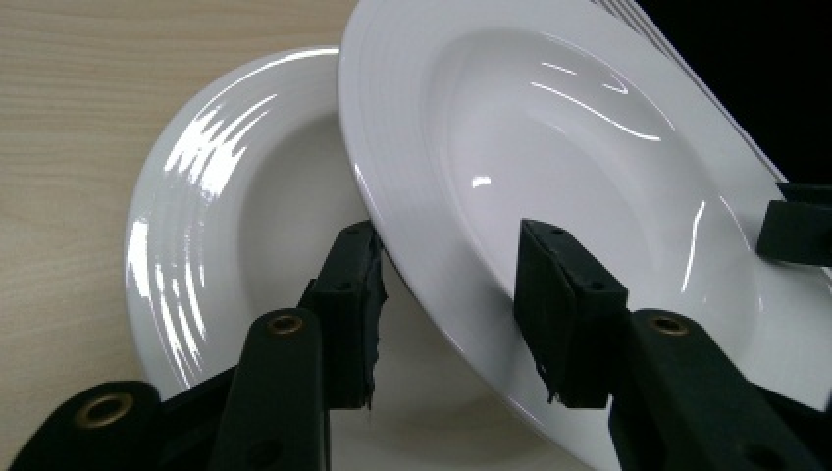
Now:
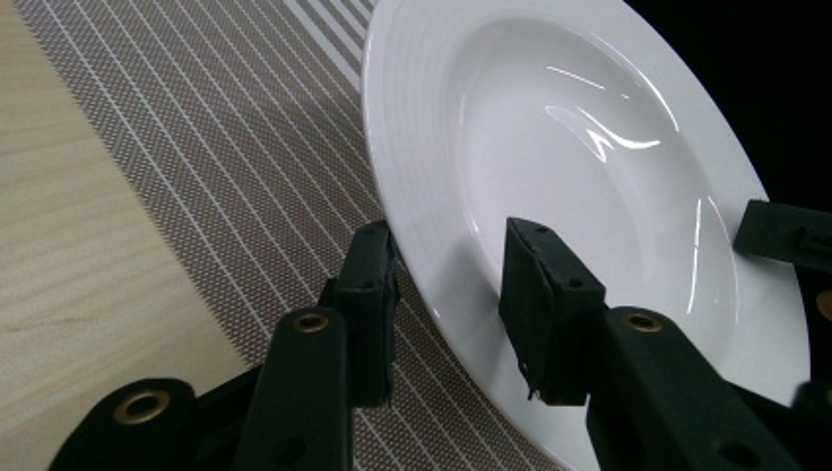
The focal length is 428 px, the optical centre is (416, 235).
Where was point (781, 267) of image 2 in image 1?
moved
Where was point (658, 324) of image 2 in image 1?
on the gripper
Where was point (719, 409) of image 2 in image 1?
on the gripper
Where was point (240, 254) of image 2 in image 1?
hidden
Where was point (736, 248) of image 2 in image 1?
moved
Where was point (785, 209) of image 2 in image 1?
moved
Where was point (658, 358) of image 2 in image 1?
on the gripper
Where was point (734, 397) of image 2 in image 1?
on the gripper
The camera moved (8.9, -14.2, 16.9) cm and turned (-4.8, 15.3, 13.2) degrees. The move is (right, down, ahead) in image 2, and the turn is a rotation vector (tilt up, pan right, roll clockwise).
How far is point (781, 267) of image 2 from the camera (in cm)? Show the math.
Same point in image 1: it moved, so can't triangulate
Depth ≈ 19.4 cm
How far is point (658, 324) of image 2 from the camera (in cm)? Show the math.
Same point in image 1: it moves with the camera, so can't triangulate
Depth ≈ 6.9 cm
